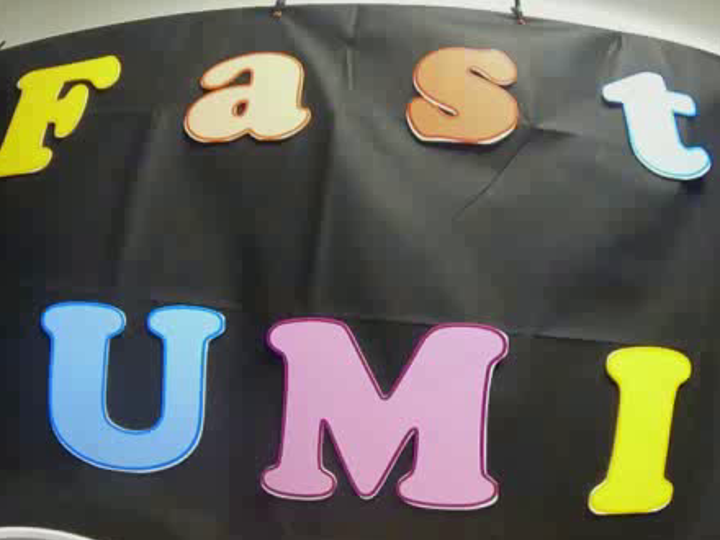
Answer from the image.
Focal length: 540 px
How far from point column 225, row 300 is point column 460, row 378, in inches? 14.7
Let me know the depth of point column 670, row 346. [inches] 28.1
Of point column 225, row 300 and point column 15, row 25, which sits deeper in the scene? point column 15, row 25
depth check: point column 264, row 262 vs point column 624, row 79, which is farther point column 624, row 79
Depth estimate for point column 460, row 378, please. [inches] 27.9
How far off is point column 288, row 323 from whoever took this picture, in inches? 29.5
